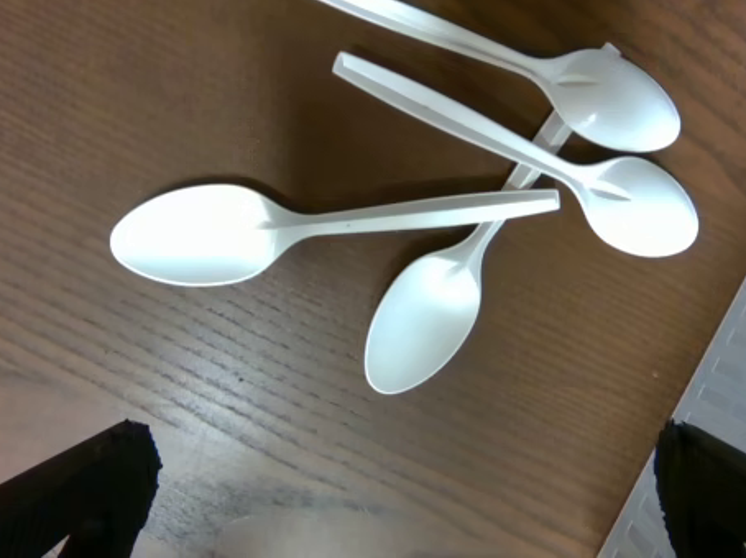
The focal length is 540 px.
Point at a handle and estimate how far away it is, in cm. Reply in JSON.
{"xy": [459, 210], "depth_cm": 20.6}
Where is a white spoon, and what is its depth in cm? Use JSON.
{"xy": [204, 237], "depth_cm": 19.7}
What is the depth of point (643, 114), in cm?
21.5
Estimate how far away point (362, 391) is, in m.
0.222
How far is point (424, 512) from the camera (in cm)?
23.1
